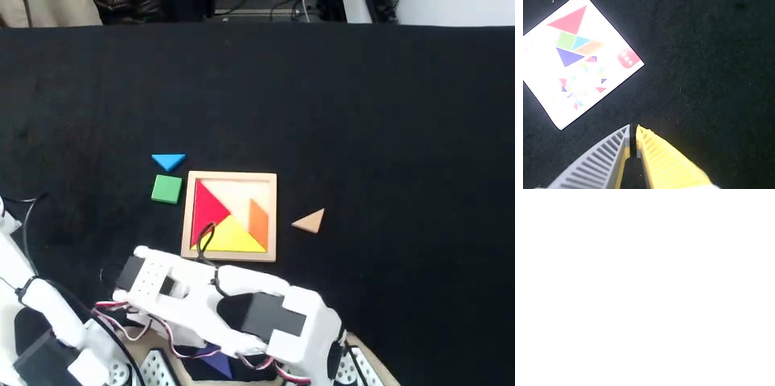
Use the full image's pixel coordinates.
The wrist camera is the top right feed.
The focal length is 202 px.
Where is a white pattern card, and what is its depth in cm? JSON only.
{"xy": [572, 58], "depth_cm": 19.5}
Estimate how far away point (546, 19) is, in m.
0.201
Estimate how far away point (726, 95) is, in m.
0.188
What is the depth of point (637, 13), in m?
0.200
